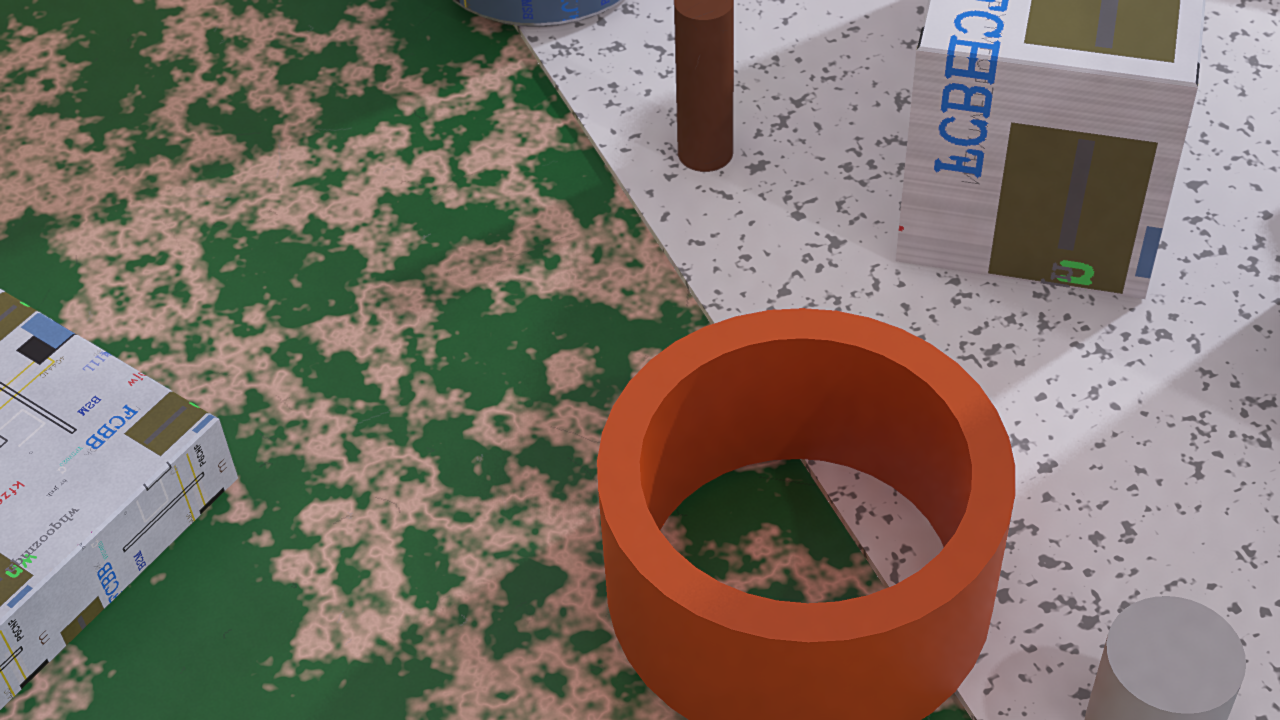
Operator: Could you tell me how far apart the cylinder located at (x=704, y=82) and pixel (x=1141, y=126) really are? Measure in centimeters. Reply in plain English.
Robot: roughly 13 centimetres
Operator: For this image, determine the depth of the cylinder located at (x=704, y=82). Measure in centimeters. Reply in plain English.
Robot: 54 centimetres, roughly.
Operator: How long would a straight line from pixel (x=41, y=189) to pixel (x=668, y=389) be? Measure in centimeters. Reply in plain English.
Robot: I'd say 23 centimetres.
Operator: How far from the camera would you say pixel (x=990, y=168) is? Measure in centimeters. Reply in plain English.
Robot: It's about 51 centimetres away.
